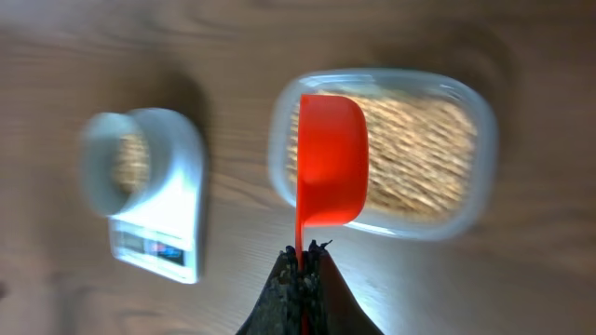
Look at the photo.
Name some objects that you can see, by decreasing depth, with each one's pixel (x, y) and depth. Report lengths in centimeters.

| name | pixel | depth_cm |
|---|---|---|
| white digital scale | [157, 230] | 40.2 |
| grain | [130, 171] | 37.6 |
| gray bowl | [101, 136] | 37.4 |
| clear plastic container | [367, 82] | 23.2 |
| grain | [421, 149] | 23.1 |

